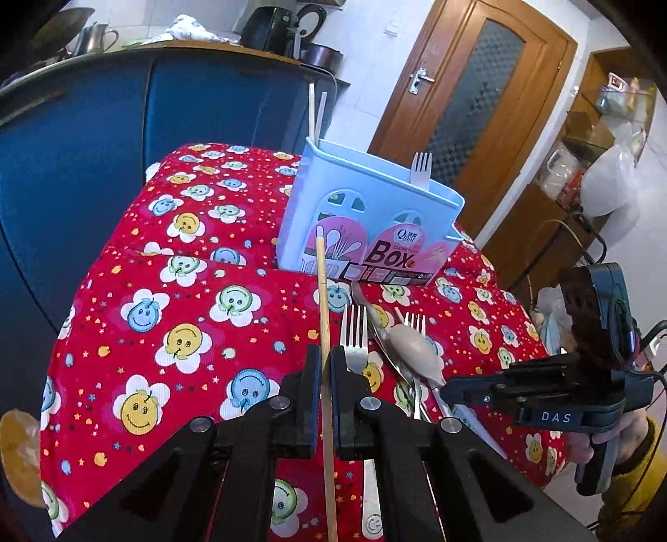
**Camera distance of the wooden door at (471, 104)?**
Its depth is about 990 mm.

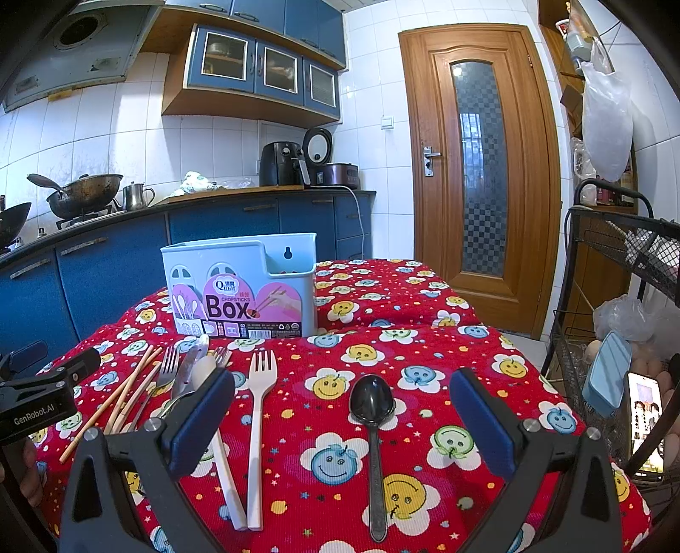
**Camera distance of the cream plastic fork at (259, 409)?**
Its depth is about 165 mm.

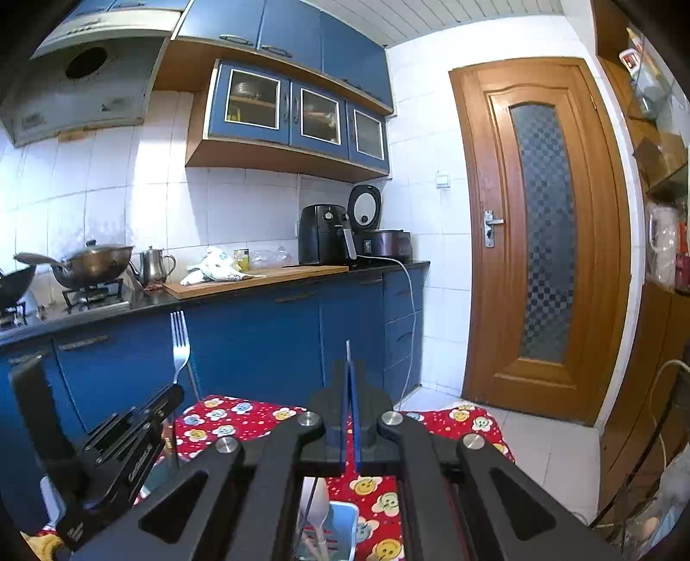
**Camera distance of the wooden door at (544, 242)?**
Its depth is about 953 mm.

